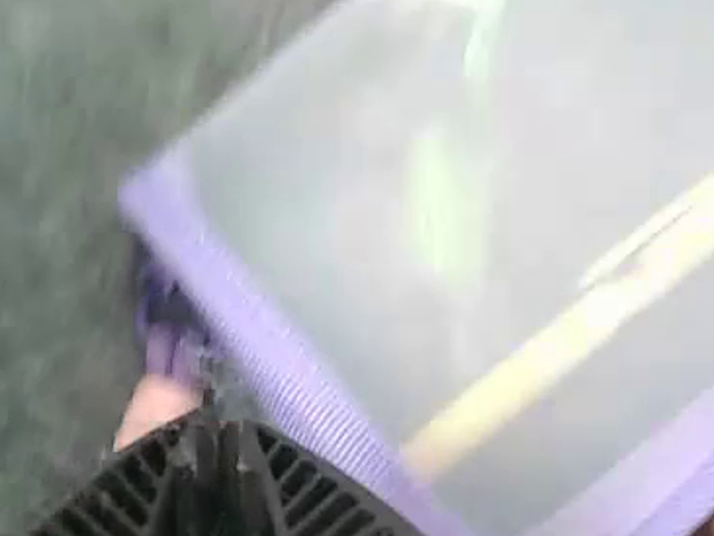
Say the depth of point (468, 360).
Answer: About 20.0 centimeters
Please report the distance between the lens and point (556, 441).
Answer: About 19.7 centimeters
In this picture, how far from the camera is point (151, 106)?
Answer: About 21.0 centimeters
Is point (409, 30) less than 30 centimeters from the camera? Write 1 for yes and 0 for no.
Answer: 1
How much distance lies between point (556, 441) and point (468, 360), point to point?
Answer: About 2.6 centimeters
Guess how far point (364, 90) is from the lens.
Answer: About 21.3 centimeters
